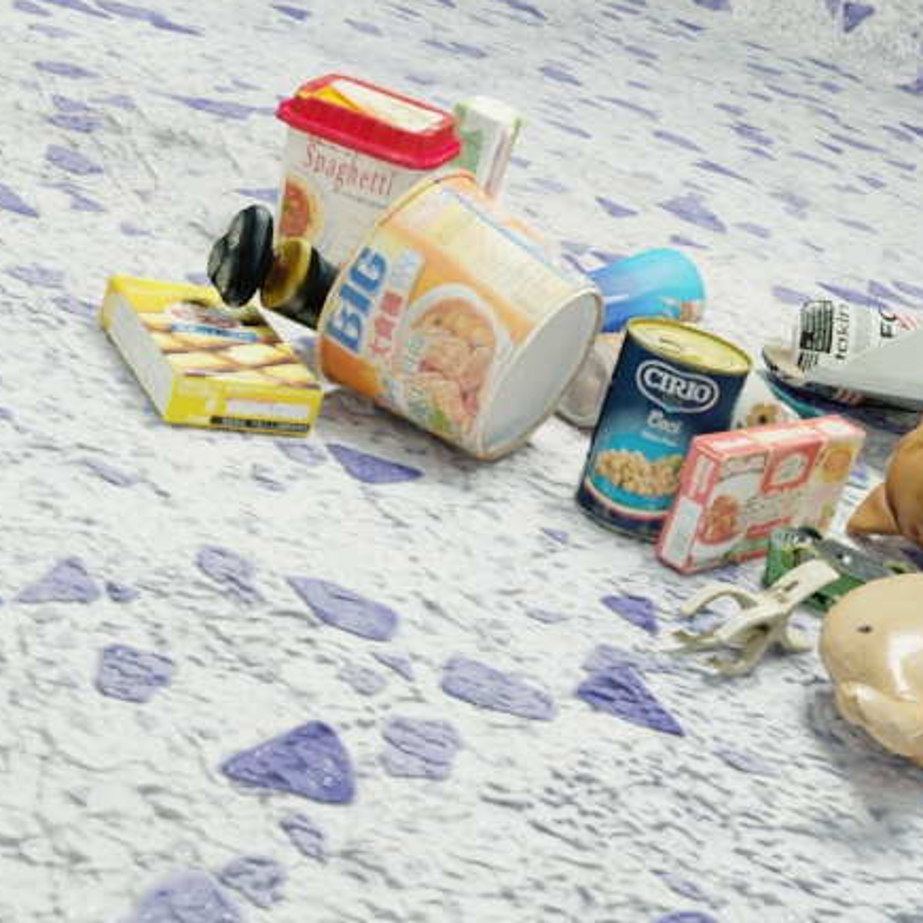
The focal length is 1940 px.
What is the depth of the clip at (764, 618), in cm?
100.2
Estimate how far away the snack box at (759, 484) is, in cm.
112.5
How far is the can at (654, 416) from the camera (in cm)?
111.2
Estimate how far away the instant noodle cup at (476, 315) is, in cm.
113.4
